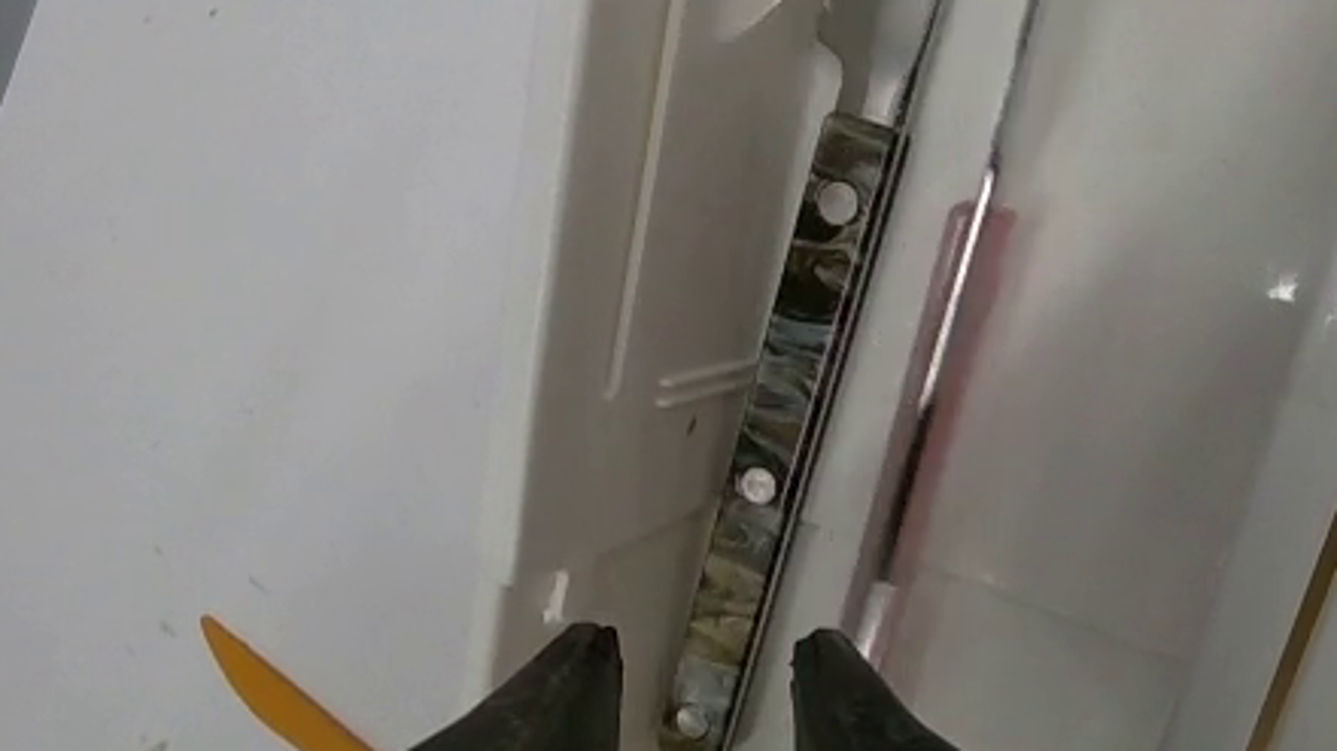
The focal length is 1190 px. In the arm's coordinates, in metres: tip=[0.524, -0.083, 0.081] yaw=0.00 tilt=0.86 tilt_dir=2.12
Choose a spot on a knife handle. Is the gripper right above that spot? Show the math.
Knife handle: pixel (782, 436)
Going straight down, the gripper lands at: (873, 557)
Gap right in the picture ~ -0.013 m
Gap up in the picture ~ 0.020 m
Picture right, in the arm's axes = (cos(yaw), sin(yaw)) = (cos(0.00), sin(0.00)) = (1.000, 0.000)
Picture up, in the arm's axes = (-sin(yaw), cos(yaw)) = (0.000, 1.000)
Move = gap right * picture right + gap up * picture up = -0.013 * (1.000, 0.000) + 0.020 * (0.000, 1.000) = (-0.013, 0.020) m
Goal = tip + move = (0.524, -0.083) + (-0.013, 0.020) = (0.511, -0.063) m
Length of the move = sqrt((-0.013)**2 + 0.020**2) = 0.024 m
Lined up (within 0.02 m)? 0.024 >= 0.02, so no
